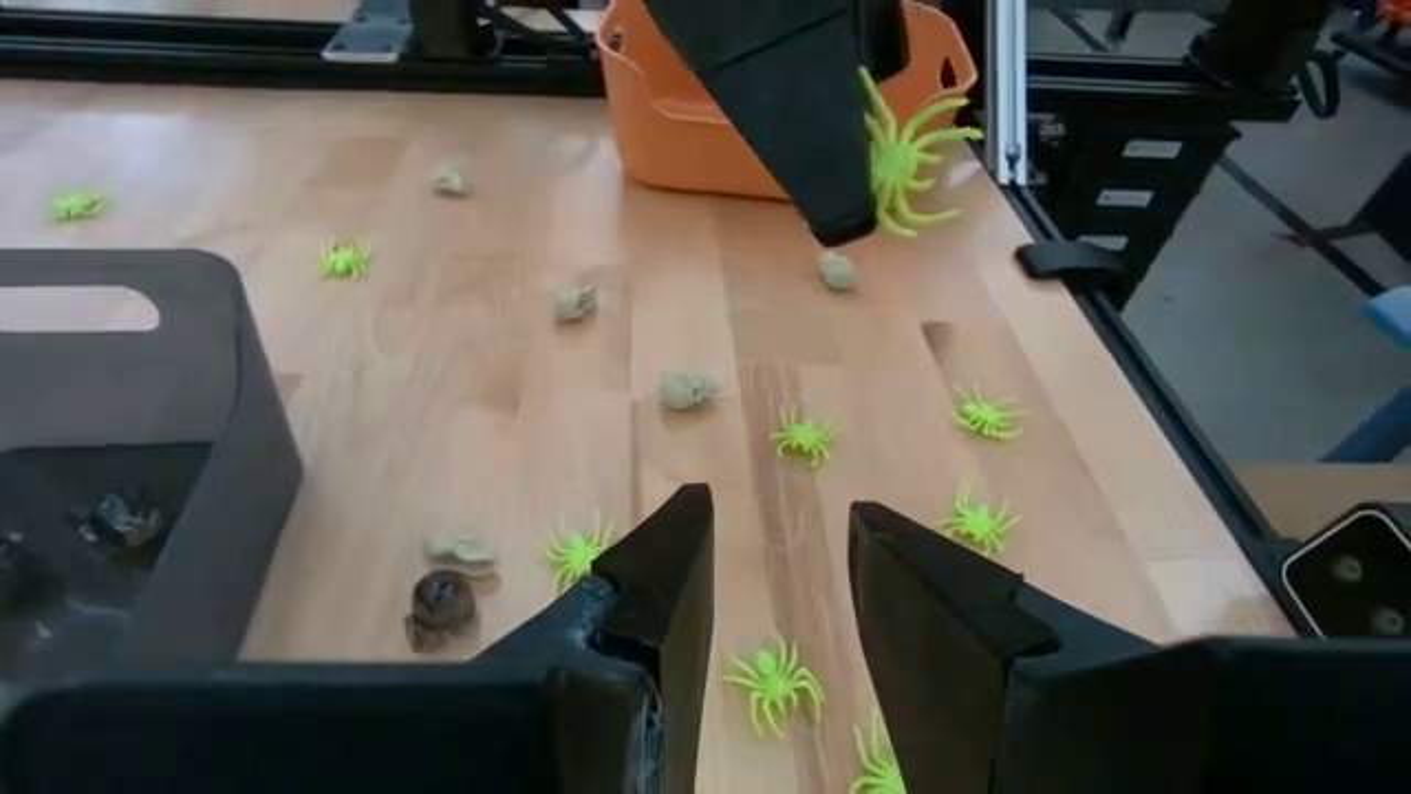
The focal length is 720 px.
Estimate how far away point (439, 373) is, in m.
0.311
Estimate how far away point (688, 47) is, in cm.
13.2
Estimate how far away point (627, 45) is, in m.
0.447
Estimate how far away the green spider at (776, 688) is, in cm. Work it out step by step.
Physical size ~ 2.1 cm
Edges: (750, 704), (806, 670)
Apparent size = sqrt((806 - 750)**2 + (704 - 670)**2) = 66 px
Depth = focal length * physical size / apparent size = 720 * 2.1 / 66 = 22.9 cm
